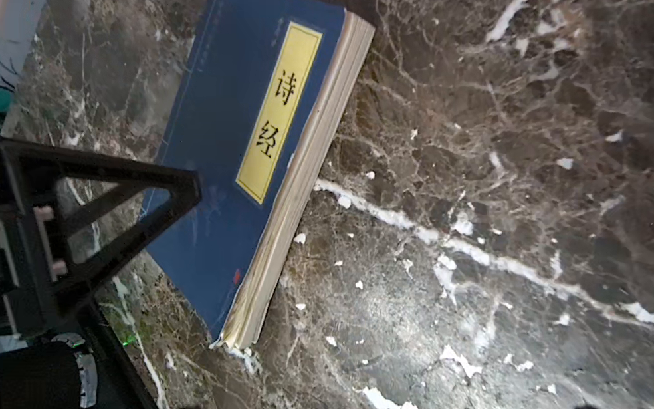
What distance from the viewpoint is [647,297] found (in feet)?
0.515

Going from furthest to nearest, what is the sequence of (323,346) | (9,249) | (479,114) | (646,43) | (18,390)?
(18,390) → (323,346) → (479,114) → (9,249) → (646,43)

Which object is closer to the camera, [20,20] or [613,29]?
[613,29]

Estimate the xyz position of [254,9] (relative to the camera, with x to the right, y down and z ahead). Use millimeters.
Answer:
(-41, -109, 269)

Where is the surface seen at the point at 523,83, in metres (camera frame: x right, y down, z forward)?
(0.087, -0.050, 0.185)

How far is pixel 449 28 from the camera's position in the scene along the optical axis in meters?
0.206

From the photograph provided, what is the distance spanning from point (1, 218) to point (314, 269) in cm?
13.7

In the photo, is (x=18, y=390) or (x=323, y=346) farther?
(x=18, y=390)

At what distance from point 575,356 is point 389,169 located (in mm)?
113

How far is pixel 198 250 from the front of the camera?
0.288 metres

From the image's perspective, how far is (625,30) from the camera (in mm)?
160

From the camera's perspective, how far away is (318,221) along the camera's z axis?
253 millimetres

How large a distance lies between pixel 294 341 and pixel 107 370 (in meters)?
0.178

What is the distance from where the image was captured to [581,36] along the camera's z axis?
0.558 feet

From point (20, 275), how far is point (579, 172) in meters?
0.216

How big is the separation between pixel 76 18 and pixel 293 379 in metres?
0.360

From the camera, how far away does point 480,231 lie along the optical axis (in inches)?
7.70

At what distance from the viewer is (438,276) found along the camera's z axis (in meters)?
0.208

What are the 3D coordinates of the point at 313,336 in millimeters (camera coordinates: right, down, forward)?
(-5, 67, 253)

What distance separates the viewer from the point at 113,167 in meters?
0.203

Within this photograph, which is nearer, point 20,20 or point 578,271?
point 578,271

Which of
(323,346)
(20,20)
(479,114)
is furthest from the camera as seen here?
(20,20)

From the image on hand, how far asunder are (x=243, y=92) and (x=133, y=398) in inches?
8.79
